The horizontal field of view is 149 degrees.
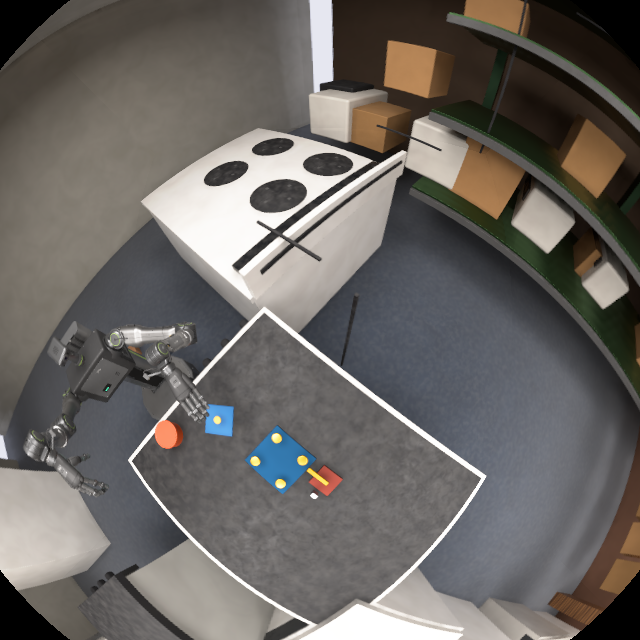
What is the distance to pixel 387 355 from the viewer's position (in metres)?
2.050

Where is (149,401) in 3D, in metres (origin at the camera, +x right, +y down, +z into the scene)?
(-1.454, 0.695, 1.656)

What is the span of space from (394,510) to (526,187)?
245.9 cm

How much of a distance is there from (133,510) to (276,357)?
244.1cm

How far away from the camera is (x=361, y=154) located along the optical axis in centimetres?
345.5

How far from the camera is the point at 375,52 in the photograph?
1.988m

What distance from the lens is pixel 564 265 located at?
1382mm

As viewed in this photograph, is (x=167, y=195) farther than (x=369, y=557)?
Yes

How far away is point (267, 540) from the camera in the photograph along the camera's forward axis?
2.428ft

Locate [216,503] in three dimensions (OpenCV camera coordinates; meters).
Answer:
(-0.462, 0.820, 0.810)

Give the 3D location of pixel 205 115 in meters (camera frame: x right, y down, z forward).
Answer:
(-1.742, -3.111, 2.511)

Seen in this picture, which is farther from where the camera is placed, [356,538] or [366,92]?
[366,92]

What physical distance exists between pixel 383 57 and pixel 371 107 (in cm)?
187.9

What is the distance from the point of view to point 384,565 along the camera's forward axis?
0.664 metres

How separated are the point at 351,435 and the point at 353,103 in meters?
2.606

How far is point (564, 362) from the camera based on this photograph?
6.160ft

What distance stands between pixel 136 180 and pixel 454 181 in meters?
3.921

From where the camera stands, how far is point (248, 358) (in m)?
1.095

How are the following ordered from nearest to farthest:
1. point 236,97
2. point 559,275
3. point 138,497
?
point 559,275 → point 138,497 → point 236,97

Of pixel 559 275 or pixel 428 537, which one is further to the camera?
pixel 559 275

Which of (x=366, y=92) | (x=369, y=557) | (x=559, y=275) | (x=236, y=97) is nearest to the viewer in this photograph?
(x=369, y=557)

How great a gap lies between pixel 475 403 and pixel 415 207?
2.473 m

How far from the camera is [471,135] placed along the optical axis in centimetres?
102.5
